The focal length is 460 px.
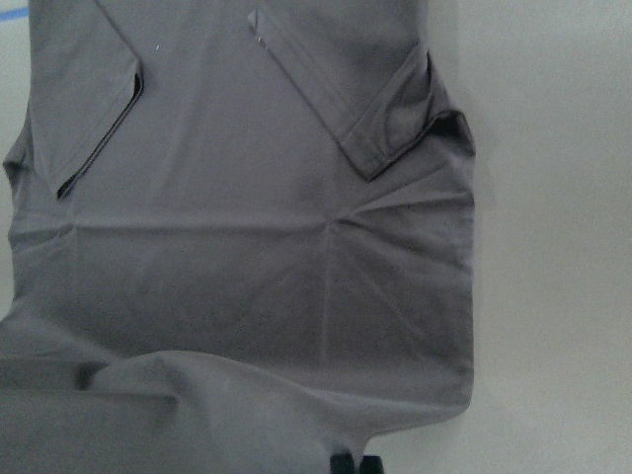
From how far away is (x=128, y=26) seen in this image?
43.0 cm

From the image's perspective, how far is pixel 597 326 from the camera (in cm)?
28.6

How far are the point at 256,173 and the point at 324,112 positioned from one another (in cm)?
7.5

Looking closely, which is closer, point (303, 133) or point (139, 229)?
point (303, 133)

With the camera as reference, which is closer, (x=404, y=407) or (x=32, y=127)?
(x=404, y=407)

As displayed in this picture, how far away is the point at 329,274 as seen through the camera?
1.153 feet

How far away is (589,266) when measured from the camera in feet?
0.942

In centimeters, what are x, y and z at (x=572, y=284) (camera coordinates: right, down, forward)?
(16.3, 3.1, 29.1)

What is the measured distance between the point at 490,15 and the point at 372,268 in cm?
19.2

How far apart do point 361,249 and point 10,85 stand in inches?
17.28

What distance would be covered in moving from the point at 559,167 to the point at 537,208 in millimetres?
29

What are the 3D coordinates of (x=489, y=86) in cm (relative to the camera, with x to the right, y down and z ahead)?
(11.6, -10.1, 30.9)

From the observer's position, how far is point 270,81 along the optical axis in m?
0.370

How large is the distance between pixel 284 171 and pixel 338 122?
0.057 metres

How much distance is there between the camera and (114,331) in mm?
439

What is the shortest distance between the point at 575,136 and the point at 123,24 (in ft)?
1.312

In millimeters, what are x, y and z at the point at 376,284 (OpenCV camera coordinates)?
(44, 37, 339)

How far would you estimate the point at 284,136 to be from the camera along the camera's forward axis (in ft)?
1.199

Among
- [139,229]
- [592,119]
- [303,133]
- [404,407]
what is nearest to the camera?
[592,119]

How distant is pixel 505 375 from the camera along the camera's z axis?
0.307 metres

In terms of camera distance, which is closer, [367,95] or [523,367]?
[523,367]

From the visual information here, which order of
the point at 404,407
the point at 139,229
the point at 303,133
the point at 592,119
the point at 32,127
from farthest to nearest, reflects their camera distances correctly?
the point at 32,127
the point at 139,229
the point at 303,133
the point at 404,407
the point at 592,119

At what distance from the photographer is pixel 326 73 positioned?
0.351 m
